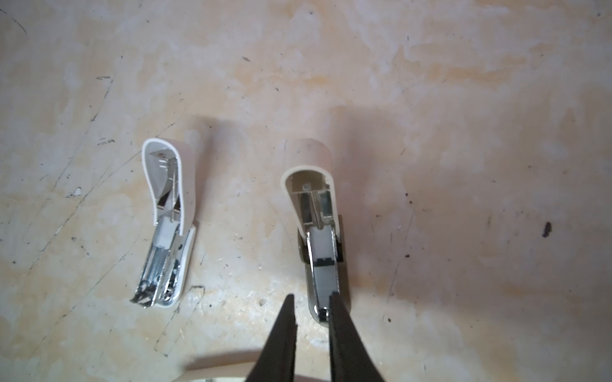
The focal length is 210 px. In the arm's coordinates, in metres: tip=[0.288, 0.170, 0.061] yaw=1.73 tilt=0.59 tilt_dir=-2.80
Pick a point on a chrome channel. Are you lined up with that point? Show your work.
Chrome channel: pixel (322, 280)
Spot straight below the gripper: (315, 284)
Error right in the image ≈ 0.004 m
Error up in the image ≈ 0.002 m
Image right, in the arm's axes = (cos(yaw), sin(yaw)) = (cos(1.73), sin(1.73)) = (-0.159, 0.987)
Image up, in the arm's axes = (-sin(yaw), cos(yaw)) = (-0.987, -0.159)
Move = error right * image right + error up * image up = 0.004 * (-0.159, 0.987) + 0.002 * (-0.987, -0.159) = (-0.003, 0.004) m
New position = tip + move = (0.288, 0.170) + (-0.003, 0.004) = (0.285, 0.174) m
Length of the move = sqrt((-0.003)^2 + 0.004^2) = 0.005 m
Lined up (within 0.02 m)? 0.005 < 0.02, so yes
